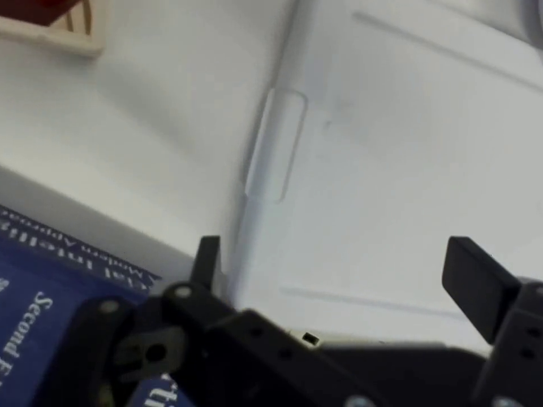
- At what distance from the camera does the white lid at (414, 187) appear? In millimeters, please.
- approx. 293 mm
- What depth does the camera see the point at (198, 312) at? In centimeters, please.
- approx. 10.5 cm
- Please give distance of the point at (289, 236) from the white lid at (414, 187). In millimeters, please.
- approx. 98 mm
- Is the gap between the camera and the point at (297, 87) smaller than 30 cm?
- yes
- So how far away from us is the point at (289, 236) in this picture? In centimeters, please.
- approx. 26.2 cm
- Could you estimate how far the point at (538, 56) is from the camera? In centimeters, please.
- approx. 30.5 cm
